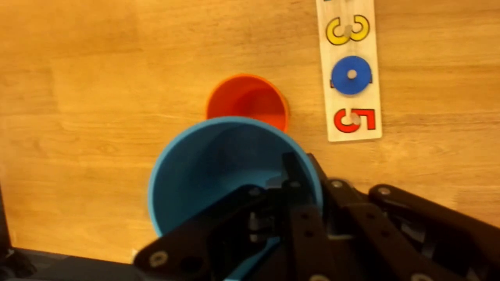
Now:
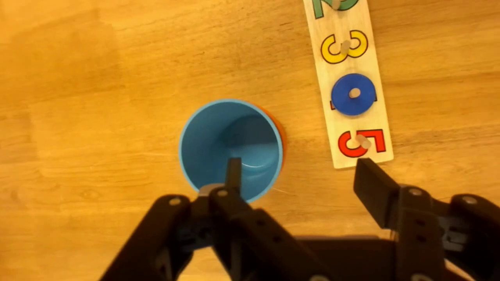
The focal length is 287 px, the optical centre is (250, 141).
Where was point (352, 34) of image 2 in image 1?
[356, 18]
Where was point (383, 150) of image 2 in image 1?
[373, 128]
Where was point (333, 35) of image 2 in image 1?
[338, 18]
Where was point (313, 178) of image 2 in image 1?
[308, 148]
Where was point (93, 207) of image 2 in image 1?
[109, 159]
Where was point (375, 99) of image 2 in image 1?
[371, 81]
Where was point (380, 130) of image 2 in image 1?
[372, 110]
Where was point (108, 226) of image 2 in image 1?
[122, 177]
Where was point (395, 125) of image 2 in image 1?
[386, 107]
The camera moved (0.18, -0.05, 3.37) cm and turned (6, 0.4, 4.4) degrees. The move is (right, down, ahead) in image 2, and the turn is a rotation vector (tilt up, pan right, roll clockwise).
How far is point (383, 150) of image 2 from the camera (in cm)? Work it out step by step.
Same point in image 1: (373, 128)
Lens distortion: small
With the camera's turn undone = (373, 128) rotated by (-6, -0.4, -4.4) degrees = (370, 149)
Shift in x = 370 − 383 = -13 px
Pixels from centre = 370 − 250 = 120 px
Depth = (focal length × move right − pixels from centre × move ahead) / shift = (287 × 0.18 − 120 × 3.37) / (-13) = (51.66 − 404.4) / (-13) = -352.74 / (-13) = 27.1 cm
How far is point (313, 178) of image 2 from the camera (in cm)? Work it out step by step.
Same point in image 1: (308, 148)
Lens distortion: small
With the camera's turn undone = (308, 148) rotated by (-6, -0.4, -4.4) degrees = (308, 174)
Shift in x = 308 − 313 = -5 px, too small to triangulate
Depth ≈ 29.7 cm
